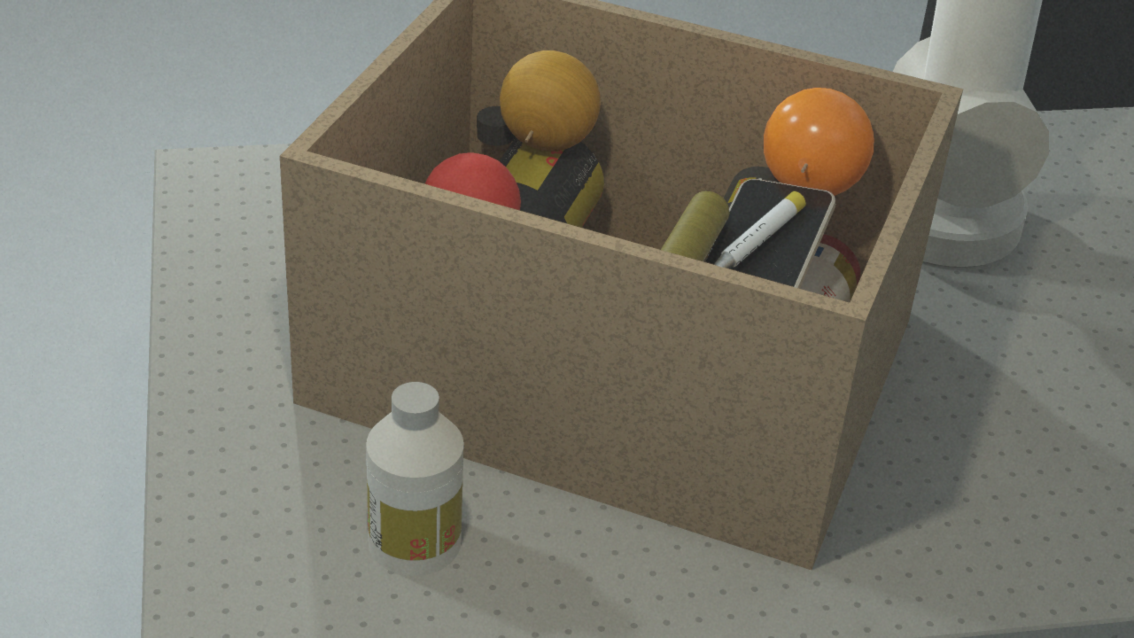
The additional distance from the camera to the surface at (27, 282), beyond the surface at (842, 405), is 146 cm.
Along the camera's viewing axis, the cylinder located at (698, 226) is 119 cm out.
The real-world distance between the surface at (27, 282) and the bottle located at (415, 485) is approximately 162 cm.
The marker located at (761, 230) has a depth from the camera of 120 cm.
